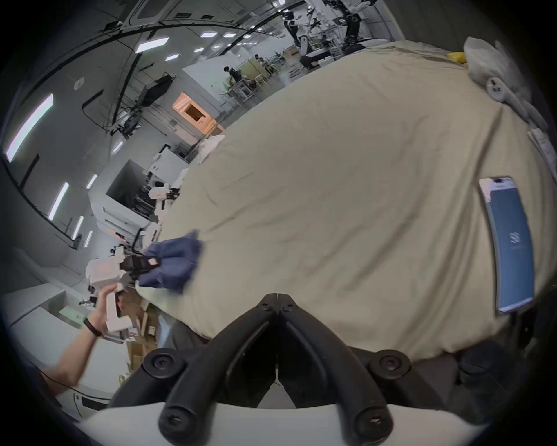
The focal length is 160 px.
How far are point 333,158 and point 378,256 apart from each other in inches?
6.79

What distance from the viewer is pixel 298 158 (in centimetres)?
30.2

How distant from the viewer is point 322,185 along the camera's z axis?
23.7cm

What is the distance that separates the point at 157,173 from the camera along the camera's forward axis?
2112 mm

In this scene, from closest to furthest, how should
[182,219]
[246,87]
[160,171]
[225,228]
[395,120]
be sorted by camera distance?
[395,120], [225,228], [182,219], [160,171], [246,87]

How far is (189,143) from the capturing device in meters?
6.243

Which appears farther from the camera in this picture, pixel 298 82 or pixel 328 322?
pixel 298 82

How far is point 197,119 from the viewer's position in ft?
18.863

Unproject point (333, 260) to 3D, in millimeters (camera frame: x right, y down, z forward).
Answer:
(62, 42, 176)

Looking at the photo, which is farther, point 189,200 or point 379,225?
point 189,200

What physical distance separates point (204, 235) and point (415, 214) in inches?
16.78

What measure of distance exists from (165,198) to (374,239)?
1152 millimetres

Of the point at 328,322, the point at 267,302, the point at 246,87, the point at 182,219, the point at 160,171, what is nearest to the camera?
the point at 267,302

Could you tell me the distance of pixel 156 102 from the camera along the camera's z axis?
15.148 ft

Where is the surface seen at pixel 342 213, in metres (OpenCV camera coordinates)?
(0.079, -0.012, 0.196)

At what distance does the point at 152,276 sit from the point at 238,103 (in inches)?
251.29

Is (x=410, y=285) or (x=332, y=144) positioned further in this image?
(x=332, y=144)

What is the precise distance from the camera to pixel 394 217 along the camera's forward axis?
15.2cm

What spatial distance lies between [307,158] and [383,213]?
175 mm

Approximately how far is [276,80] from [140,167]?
6.156 meters

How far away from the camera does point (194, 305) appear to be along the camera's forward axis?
29.2 centimetres

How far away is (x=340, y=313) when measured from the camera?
14.3cm

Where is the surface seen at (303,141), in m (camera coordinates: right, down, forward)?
(0.053, -0.174, 0.322)
